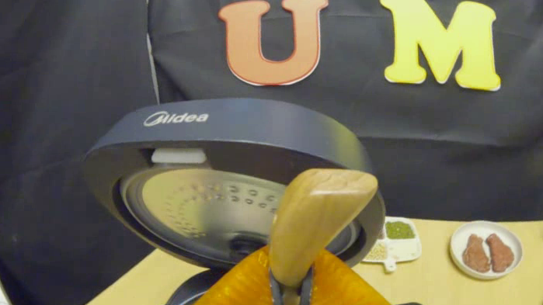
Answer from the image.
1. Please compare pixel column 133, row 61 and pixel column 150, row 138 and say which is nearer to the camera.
Pixel column 150, row 138, it seems.
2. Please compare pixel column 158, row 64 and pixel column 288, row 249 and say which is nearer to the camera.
Pixel column 288, row 249, it seems.
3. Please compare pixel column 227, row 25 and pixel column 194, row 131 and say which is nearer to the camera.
Pixel column 194, row 131, it seems.
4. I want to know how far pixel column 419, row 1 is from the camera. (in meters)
Somewhere near 0.466 m.
